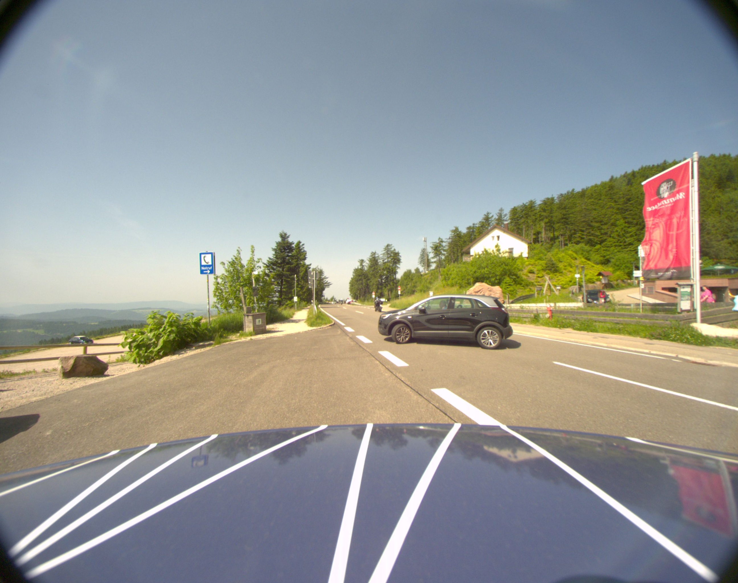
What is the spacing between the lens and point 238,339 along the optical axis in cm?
1095

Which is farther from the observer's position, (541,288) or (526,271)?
(526,271)

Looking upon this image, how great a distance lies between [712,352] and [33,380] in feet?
69.8

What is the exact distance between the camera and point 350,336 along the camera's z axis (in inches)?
420

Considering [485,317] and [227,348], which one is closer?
[485,317]

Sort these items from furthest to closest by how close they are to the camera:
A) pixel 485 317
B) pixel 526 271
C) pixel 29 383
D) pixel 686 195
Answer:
pixel 526 271 → pixel 686 195 → pixel 29 383 → pixel 485 317

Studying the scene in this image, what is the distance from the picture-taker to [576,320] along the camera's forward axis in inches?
463

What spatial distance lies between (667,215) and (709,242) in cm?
10320

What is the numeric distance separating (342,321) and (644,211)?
1523cm

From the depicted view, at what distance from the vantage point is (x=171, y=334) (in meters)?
8.06

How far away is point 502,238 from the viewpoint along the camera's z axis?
165 feet

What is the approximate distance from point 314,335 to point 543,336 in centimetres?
952

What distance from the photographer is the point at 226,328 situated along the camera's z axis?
11299mm

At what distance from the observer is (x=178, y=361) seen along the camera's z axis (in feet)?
25.9

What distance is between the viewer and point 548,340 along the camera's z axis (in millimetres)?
10146

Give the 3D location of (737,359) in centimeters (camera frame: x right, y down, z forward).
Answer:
(945, 167, 667)

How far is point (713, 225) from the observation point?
69373 mm

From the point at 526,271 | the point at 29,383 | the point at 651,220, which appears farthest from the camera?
the point at 526,271

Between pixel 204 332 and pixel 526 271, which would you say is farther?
pixel 526 271

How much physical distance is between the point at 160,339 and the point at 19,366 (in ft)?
16.4

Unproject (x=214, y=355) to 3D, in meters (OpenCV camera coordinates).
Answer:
(-4.67, 1.85, 7.79)

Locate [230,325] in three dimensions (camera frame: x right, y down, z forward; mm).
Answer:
(-6451, 1416, 11954)

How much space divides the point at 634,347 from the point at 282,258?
119 feet
